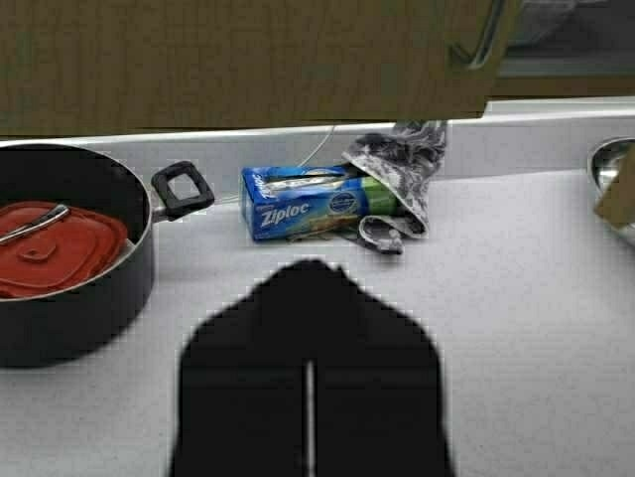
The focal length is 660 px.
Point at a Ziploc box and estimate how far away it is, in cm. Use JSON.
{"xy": [285, 201], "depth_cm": 74.6}
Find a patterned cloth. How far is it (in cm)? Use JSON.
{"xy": [404, 158], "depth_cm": 80.2}
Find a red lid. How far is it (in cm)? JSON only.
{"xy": [64, 253], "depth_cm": 69.3}
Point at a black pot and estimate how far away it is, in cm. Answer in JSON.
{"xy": [58, 327], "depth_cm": 58.7}
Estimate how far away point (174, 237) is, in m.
0.769
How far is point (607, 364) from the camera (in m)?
0.708
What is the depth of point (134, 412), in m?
0.595
